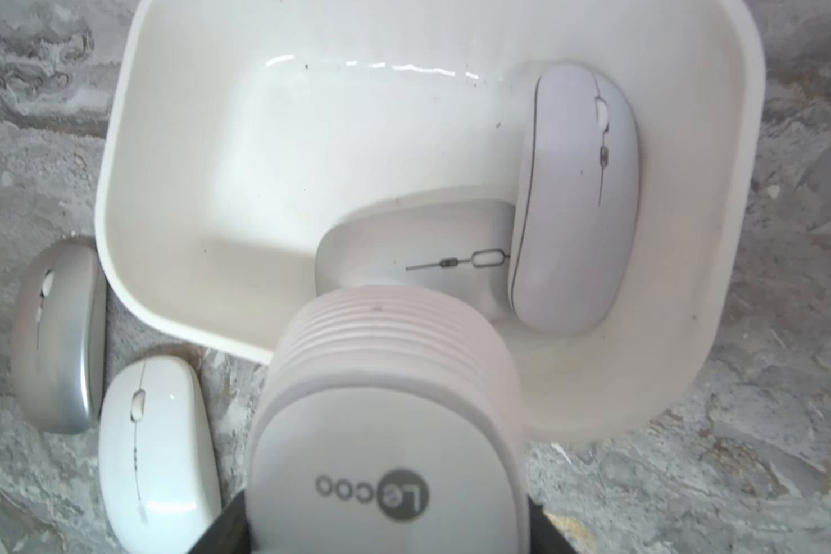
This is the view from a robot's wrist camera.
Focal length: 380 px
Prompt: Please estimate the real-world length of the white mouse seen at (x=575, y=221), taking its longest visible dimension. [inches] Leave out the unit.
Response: 4.5

